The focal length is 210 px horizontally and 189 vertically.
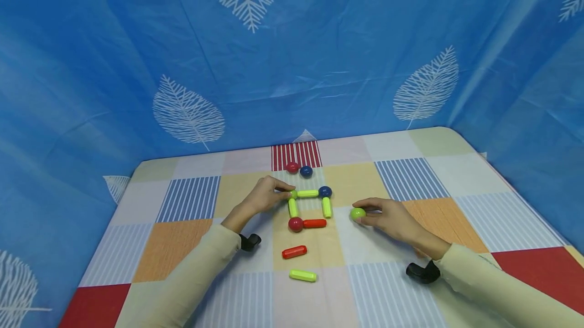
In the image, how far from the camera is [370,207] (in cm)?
48.0

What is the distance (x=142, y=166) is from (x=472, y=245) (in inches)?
33.66

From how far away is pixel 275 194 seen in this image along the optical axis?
1.511 ft

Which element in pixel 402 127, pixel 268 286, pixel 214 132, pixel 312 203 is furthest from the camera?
pixel 402 127

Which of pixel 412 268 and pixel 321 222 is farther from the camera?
pixel 321 222

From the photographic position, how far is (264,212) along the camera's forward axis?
51.8 centimetres

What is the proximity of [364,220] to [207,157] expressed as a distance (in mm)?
483

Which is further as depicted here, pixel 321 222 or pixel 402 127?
pixel 402 127

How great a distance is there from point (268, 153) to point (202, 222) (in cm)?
27.7

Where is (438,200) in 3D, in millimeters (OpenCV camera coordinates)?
(354, 97, 511)

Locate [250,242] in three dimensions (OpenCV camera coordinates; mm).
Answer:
(-78, 171, 423)

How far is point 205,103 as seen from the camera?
0.510m

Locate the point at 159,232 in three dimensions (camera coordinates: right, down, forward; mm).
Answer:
(-307, 179, 502)

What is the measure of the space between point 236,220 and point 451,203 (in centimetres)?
49.4

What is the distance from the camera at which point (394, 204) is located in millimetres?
415

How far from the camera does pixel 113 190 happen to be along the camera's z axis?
553mm

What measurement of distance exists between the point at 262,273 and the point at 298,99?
0.452 m

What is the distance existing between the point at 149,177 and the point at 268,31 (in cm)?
52.4

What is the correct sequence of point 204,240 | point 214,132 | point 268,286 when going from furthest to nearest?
point 214,132 > point 268,286 > point 204,240

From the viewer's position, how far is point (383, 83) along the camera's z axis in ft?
1.802

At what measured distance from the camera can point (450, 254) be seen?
12.85 inches

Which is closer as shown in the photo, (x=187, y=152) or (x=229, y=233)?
(x=229, y=233)

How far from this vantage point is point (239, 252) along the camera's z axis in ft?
1.522
